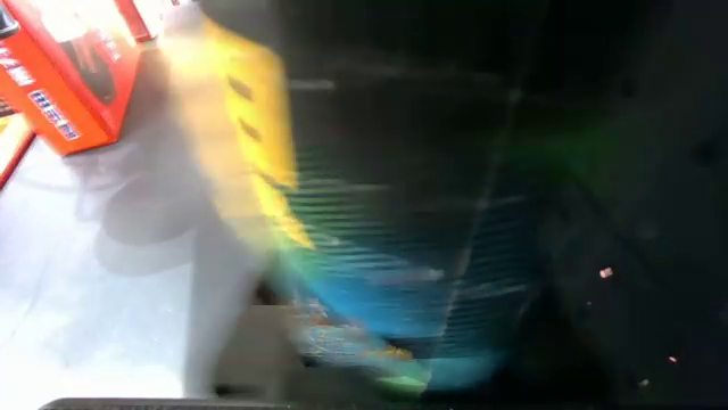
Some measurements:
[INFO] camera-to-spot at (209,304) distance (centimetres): 19.0
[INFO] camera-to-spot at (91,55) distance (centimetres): 27.6
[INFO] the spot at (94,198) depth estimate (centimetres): 24.4
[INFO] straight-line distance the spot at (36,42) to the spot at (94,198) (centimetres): 9.6
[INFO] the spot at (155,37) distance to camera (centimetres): 40.9
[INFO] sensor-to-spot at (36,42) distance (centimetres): 21.8
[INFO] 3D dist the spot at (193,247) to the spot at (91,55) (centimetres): 18.2
